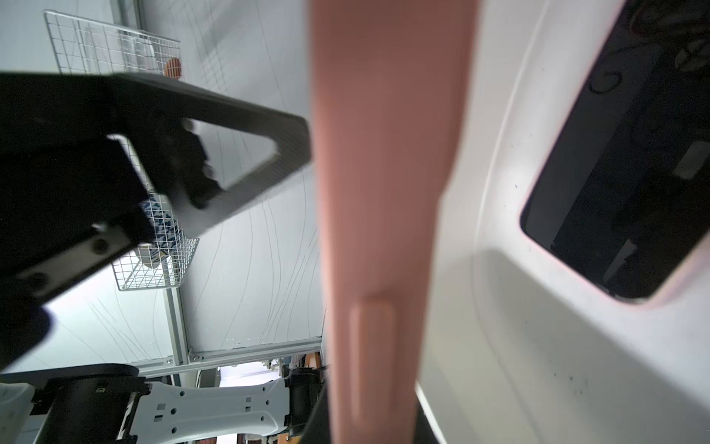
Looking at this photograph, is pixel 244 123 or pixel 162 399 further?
pixel 162 399

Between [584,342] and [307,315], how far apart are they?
0.727 metres

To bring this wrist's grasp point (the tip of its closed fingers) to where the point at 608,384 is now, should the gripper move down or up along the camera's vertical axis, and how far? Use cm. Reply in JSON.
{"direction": "down", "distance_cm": 2.6}

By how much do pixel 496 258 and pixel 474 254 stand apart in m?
0.015

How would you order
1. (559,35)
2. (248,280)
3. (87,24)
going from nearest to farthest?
(559,35) < (87,24) < (248,280)

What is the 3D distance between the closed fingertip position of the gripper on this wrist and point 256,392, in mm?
366

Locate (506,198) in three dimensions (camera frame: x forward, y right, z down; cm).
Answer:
(17.1, 10.0, -1.2)

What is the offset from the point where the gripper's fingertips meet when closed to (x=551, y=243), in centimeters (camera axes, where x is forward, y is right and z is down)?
(4.6, 10.7, -3.6)

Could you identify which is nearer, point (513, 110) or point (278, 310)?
point (513, 110)

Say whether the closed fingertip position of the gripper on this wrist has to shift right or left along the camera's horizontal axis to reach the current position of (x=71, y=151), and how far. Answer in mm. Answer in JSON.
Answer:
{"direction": "left", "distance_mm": 98}

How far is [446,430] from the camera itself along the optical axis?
12.4cm

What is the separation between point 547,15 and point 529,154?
2.76 inches

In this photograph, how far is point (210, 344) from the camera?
2.356 ft

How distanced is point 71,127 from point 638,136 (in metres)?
0.205

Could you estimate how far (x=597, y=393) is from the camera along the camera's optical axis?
125 mm

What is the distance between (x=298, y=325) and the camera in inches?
30.40

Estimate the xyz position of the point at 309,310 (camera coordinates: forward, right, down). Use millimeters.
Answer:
(760, -156, 266)

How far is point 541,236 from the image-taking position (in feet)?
0.483

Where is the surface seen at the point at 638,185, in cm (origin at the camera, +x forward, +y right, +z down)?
(10.0, 11.1, -1.2)

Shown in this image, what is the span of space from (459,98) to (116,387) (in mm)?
409

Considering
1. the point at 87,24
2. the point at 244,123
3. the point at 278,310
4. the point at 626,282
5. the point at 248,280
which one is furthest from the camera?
the point at 278,310

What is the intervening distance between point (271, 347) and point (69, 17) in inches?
30.80

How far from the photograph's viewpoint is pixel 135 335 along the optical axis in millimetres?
636

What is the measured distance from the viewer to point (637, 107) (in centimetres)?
9.4

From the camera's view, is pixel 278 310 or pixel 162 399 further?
pixel 278 310

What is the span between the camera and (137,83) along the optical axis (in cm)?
8.7

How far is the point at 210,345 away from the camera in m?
0.720
